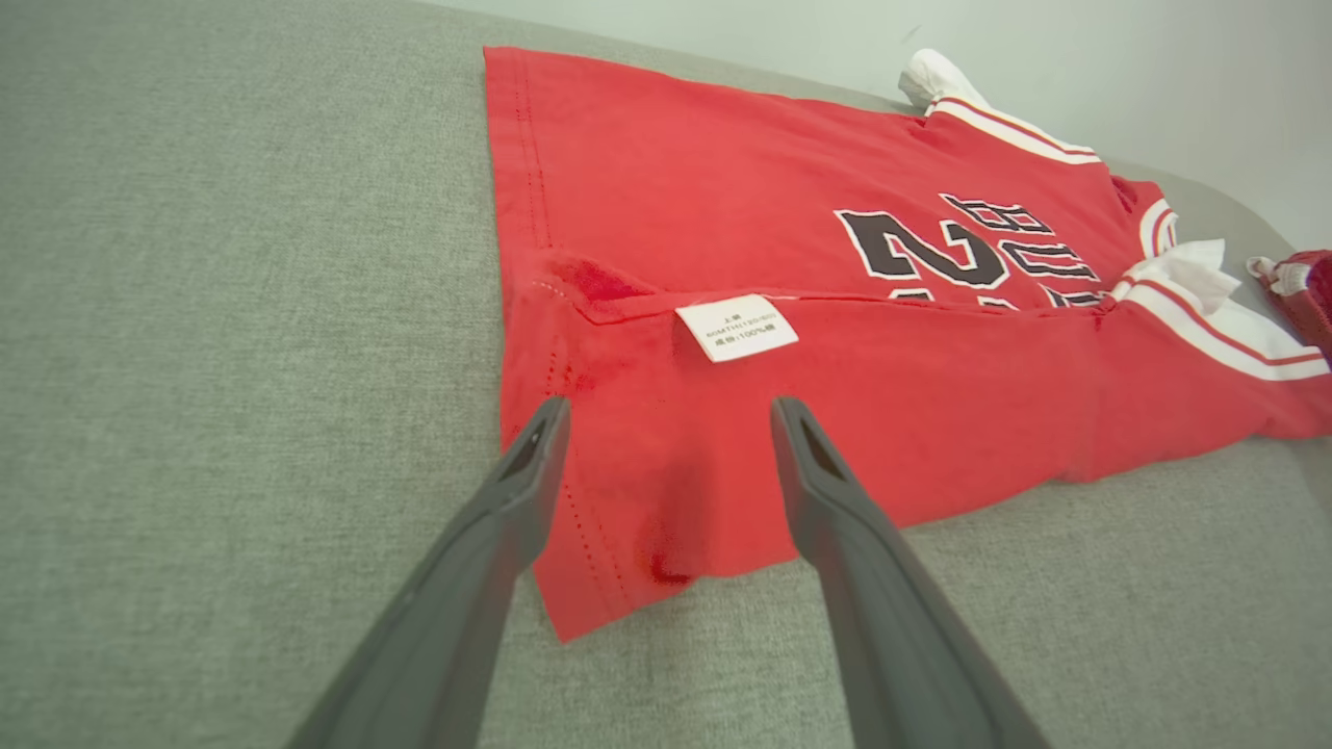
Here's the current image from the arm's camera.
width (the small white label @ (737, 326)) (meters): 0.03
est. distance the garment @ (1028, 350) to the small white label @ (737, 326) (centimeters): 13
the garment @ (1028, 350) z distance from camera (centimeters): 19
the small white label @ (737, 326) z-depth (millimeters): 143
